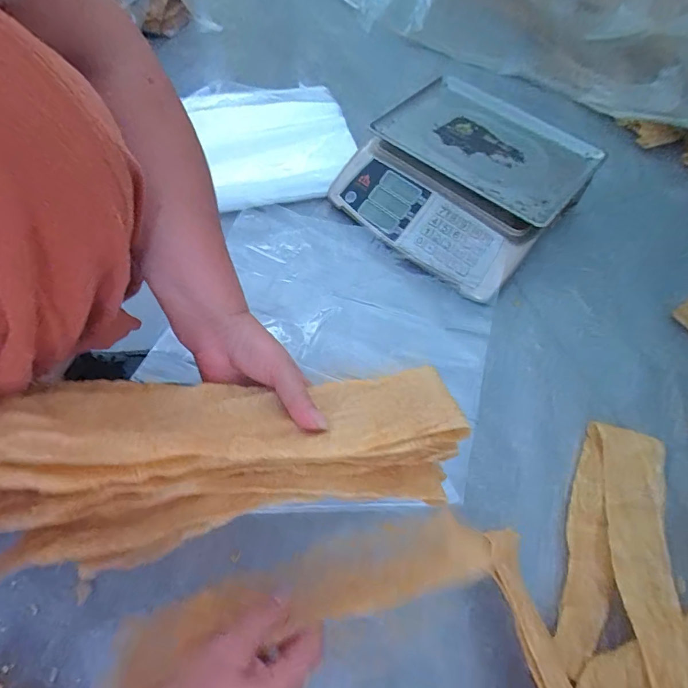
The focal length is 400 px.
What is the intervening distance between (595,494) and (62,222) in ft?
1.98

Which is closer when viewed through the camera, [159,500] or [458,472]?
[159,500]

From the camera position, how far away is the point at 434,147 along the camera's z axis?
0.67 meters

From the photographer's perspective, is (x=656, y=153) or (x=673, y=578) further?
(x=656, y=153)

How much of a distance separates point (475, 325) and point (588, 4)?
0.80 metres

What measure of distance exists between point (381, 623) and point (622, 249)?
0.76m

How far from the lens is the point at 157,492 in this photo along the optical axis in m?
0.28

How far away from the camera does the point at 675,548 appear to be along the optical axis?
1.614 ft

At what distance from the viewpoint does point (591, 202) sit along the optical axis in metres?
0.78

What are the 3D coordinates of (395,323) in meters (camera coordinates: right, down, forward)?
(0.081, -0.032, 0.623)

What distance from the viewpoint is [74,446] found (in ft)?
0.78

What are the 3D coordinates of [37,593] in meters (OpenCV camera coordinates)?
(-0.329, 0.268, 0.431)

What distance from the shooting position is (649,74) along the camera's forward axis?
0.89 m

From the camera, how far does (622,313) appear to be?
67.2cm

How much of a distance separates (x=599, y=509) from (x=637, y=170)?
2.532 ft

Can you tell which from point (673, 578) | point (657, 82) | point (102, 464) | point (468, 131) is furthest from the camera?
point (657, 82)

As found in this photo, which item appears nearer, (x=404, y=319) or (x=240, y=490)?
(x=240, y=490)

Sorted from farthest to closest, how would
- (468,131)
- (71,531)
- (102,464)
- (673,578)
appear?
1. (468,131)
2. (673,578)
3. (71,531)
4. (102,464)

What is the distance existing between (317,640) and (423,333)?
1.368 ft

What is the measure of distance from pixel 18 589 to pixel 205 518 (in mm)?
319

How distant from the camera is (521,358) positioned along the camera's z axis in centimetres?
60.3

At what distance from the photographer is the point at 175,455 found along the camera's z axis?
0.26m

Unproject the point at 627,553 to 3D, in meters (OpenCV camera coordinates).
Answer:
(0.326, 0.241, 0.461)
